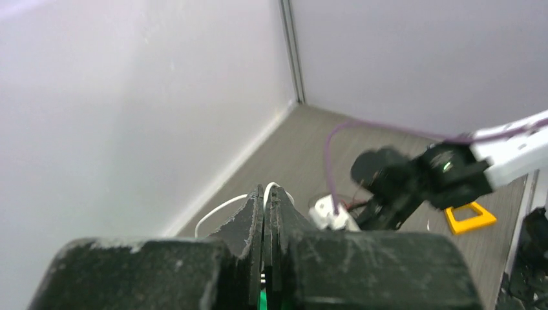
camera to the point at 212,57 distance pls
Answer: 73.1 centimetres.
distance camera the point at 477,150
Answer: 35.4 centimetres.
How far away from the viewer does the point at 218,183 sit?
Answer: 87.9 centimetres.
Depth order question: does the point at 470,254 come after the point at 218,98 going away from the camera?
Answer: No.
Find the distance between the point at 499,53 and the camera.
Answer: 62.6 centimetres.
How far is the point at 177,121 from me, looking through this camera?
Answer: 71.2 centimetres.
